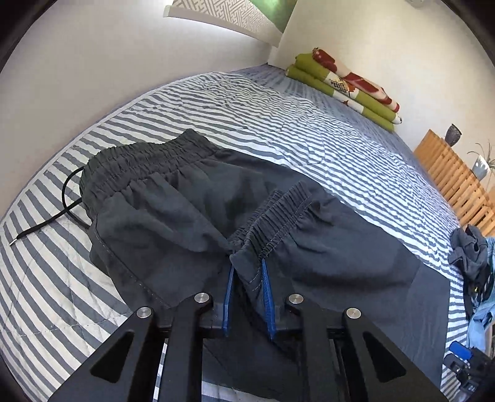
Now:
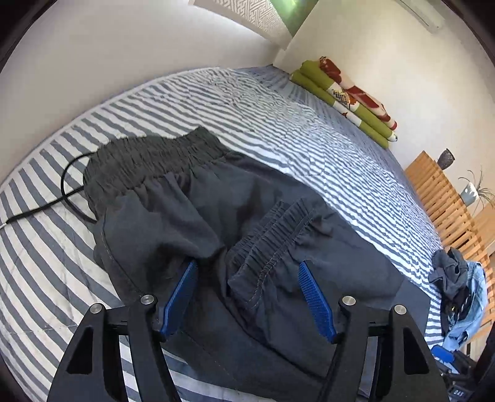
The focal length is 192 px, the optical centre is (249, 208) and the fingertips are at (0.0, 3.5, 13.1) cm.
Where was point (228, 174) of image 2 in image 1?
[217, 170]
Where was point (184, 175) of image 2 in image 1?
[171, 175]
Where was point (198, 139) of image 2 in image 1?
[186, 141]
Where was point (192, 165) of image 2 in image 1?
[179, 166]
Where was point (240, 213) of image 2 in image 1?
[232, 207]
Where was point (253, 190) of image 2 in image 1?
[244, 184]
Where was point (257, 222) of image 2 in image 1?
[251, 214]
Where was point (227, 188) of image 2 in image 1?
[216, 184]
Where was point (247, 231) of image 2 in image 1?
[240, 224]
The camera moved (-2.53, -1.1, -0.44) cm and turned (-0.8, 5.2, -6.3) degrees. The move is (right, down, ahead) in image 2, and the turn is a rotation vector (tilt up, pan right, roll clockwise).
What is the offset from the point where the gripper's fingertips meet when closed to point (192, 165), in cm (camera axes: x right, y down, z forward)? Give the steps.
Match in image 1: (179, 166)
Lens distortion: too large to triangulate
Depth by eye ≈ 16.7 cm
Right of the camera ≈ -5.2 cm
Down from the camera ≈ -3.9 cm
From the fingertips = (right, down, depth) - fingertips = (-5.2, -3.9, 16.7) - (0.0, 3.5, 13.1) = (-5.2, -7.4, 3.6) cm
Is that point where the fingertips would close? no
